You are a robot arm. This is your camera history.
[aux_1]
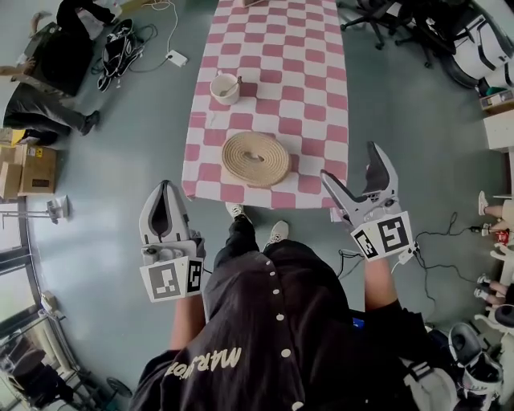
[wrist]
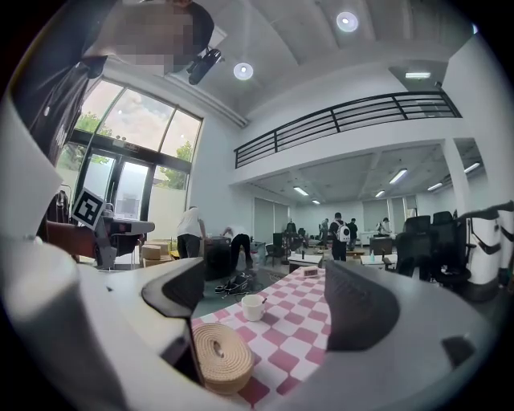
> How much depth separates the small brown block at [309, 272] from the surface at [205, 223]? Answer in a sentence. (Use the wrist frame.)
It's 219 centimetres deeper.
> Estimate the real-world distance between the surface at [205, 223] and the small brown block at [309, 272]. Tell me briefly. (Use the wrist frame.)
Best guess: 284 centimetres.
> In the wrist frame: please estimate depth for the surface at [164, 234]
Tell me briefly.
Depth: 242 centimetres.
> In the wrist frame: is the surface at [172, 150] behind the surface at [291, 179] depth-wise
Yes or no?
No.
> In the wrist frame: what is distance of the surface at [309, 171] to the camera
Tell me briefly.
Depth: 321 centimetres.
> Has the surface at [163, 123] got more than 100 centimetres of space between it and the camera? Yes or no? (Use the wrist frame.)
Yes.
